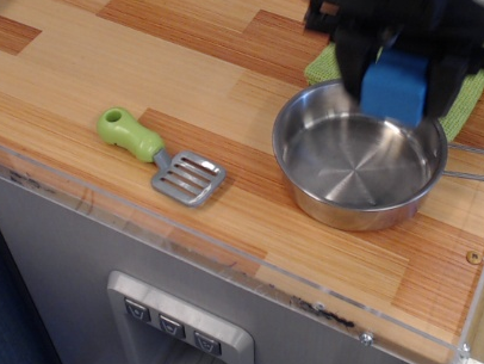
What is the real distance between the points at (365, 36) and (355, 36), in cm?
0.5
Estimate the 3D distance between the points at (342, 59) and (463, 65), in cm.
5.9
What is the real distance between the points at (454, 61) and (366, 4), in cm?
4.9
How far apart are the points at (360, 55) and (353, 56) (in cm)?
0.4
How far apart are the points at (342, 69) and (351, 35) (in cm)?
2.5
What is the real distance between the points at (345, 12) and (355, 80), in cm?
3.8
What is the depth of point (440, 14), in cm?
33.4
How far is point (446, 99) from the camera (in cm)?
35.6
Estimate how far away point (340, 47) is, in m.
0.354
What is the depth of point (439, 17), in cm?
33.3
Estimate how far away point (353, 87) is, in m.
0.377
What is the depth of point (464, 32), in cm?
32.6
